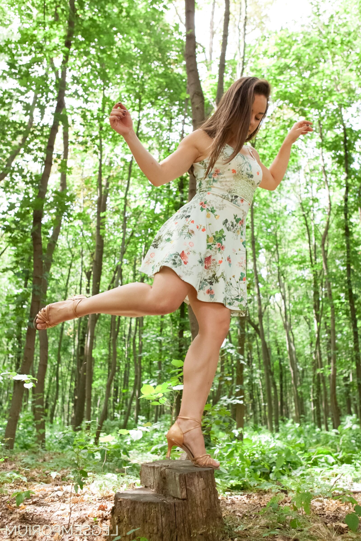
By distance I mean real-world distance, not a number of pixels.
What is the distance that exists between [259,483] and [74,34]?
7040 mm

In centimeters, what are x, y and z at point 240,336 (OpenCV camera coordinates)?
(116, 128, 816)

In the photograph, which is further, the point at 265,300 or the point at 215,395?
the point at 265,300

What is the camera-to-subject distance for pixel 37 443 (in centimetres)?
696

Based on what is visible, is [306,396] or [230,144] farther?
[306,396]

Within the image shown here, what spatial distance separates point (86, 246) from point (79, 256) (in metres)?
1.68

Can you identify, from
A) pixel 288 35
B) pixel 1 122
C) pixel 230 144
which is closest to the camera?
pixel 230 144

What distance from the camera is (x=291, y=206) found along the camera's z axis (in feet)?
58.3

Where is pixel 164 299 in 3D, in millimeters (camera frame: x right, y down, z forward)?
(-84, 150, 2217)

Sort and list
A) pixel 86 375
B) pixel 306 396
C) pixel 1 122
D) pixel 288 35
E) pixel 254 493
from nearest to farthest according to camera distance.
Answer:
pixel 254 493 < pixel 1 122 < pixel 86 375 < pixel 288 35 < pixel 306 396

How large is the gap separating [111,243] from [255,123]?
12372 millimetres

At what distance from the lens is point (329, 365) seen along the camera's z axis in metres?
13.1

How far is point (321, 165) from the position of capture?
12.0 m

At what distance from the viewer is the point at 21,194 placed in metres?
5.95

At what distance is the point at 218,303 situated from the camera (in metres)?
2.40

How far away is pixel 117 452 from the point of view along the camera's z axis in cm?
295

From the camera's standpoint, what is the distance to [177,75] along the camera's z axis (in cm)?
1020

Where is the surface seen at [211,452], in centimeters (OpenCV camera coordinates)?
(33, 194, 446)

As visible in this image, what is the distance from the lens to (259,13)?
42.1 feet

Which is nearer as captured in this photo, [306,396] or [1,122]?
[1,122]

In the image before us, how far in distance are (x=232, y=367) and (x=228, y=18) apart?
6090mm

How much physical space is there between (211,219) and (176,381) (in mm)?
1220

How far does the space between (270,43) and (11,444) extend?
11181mm
